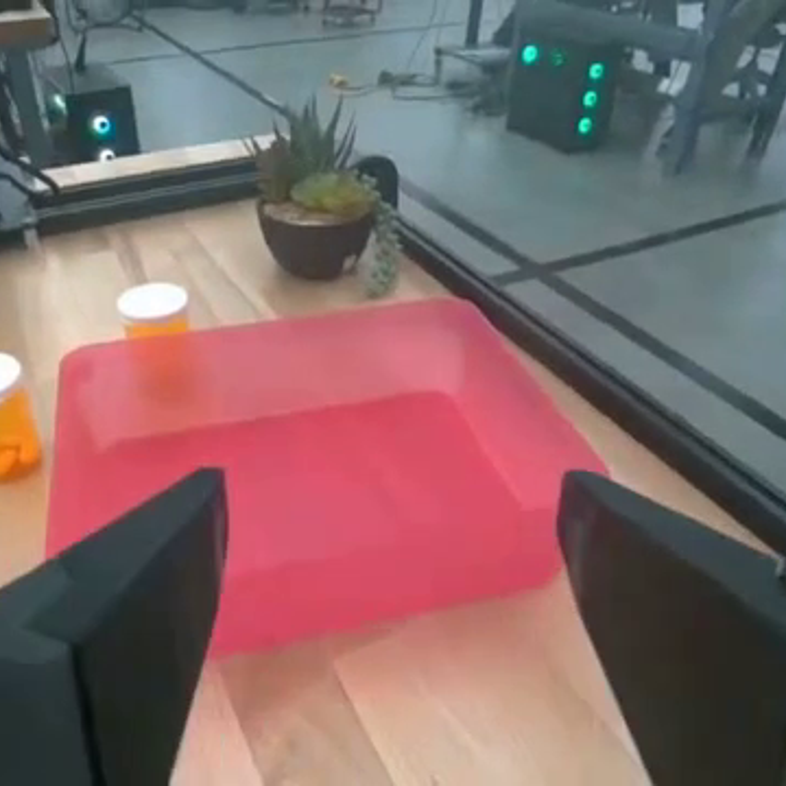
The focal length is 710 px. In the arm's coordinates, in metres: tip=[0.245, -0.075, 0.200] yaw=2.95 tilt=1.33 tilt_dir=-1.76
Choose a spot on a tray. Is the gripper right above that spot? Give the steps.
Tray: pixel (396, 501)
Going straight down, the gripper lands: below the picture
Error right in the picture ≈ 0.029 m
Error up in the picture ≈ 0.213 m
Picture right, in the arm's axes = (cos(yaw), sin(yaw)) = (cos(2.95), sin(2.95)) = (-0.982, 0.190)
Picture up, in the arm's axes = (-sin(yaw), cos(yaw)) = (-0.190, -0.982)
Move = error right · picture right + error up · picture up = 0.029 · (-0.982, 0.190) + 0.213 · (-0.190, -0.982) = (-0.069, -0.204) m
Target = tip + move = (0.245, -0.075) + (-0.069, -0.204) = (0.176, -0.279) m
Length of the move = √((-0.069)² + (-0.204)²) = 0.215 m
Lined up (within 0.02 m)? 0.215 ≥ 0.02, so no
